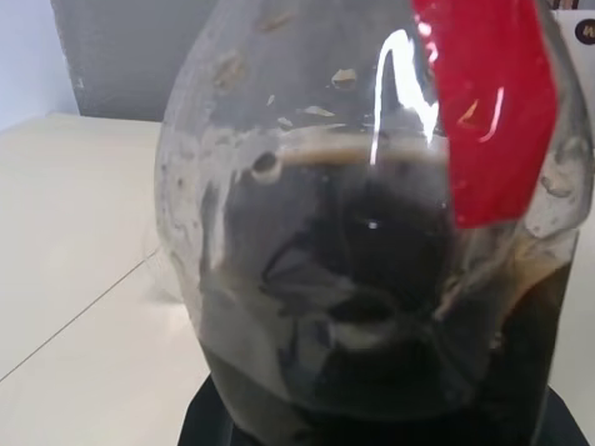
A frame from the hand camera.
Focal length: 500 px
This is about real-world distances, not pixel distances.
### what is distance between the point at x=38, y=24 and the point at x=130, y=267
22.2 inches

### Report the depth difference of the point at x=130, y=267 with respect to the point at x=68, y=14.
-15.4 inches

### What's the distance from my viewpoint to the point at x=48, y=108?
30.5 inches

